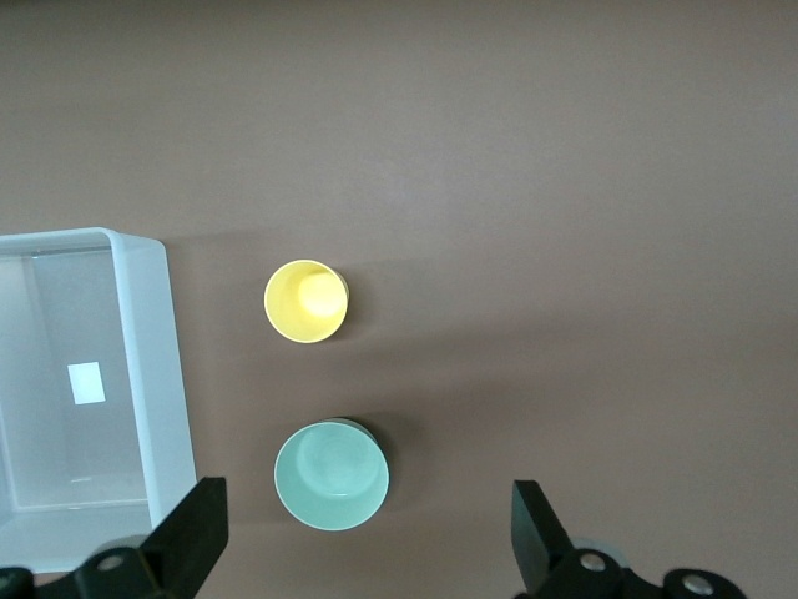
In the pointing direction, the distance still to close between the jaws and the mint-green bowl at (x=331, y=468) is 0.37 m.
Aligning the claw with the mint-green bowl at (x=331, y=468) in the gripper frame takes 0.07 m to the left and 0.16 m down.
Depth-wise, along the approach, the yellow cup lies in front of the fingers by 0.36 m.
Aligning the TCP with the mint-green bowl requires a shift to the left.
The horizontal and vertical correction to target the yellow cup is 0.09 m to the left and 0.04 m up.
